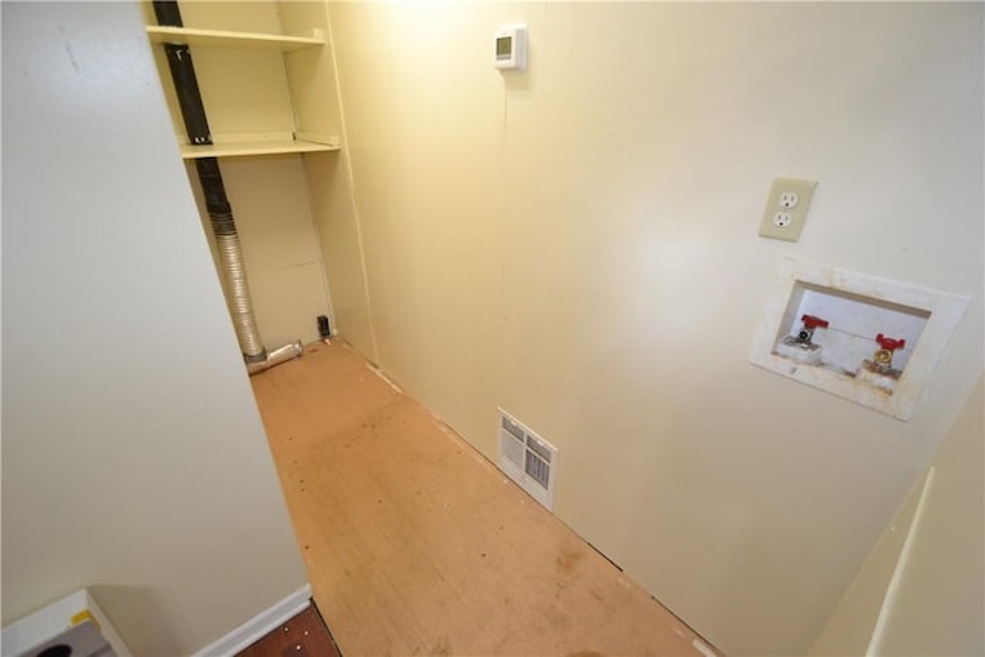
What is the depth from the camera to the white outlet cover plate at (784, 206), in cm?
88.1
